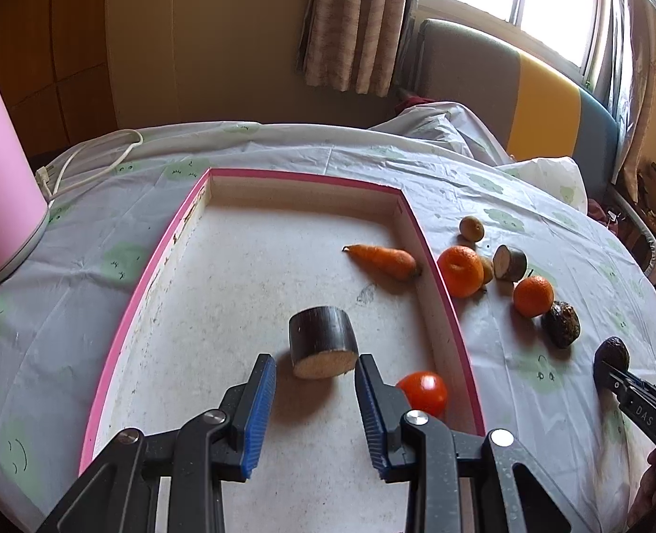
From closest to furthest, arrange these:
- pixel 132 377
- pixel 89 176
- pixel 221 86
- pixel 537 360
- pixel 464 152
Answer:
pixel 132 377 → pixel 537 360 → pixel 89 176 → pixel 464 152 → pixel 221 86

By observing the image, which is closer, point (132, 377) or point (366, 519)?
point (366, 519)

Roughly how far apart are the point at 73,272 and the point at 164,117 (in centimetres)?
138.2

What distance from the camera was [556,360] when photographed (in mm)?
185

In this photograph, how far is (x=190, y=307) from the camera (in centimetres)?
17.2

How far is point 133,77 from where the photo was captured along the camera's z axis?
992mm

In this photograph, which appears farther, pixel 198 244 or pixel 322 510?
pixel 198 244

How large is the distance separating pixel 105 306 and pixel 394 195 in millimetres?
263

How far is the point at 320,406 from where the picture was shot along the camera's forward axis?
0.14 meters

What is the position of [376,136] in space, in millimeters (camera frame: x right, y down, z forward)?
(75, -198, 409)

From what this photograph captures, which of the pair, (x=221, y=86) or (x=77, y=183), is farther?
(x=221, y=86)

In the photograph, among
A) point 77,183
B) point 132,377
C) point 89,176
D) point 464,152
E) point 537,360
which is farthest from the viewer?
point 464,152

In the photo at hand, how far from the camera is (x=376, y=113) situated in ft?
3.52

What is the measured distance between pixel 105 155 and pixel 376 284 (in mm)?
424

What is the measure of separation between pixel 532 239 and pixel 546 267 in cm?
5.1

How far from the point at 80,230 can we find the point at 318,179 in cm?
25.1

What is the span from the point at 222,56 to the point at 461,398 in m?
1.39

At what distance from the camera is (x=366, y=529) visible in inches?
3.80

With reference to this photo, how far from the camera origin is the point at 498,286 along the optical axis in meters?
0.24

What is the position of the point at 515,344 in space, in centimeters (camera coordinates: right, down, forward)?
(15.2, 6.0, 19.4)

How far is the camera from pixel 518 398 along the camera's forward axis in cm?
15.9

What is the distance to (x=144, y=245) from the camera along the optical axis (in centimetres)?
20.9

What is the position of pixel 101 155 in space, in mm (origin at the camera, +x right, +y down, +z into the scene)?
(-341, -176, 320)
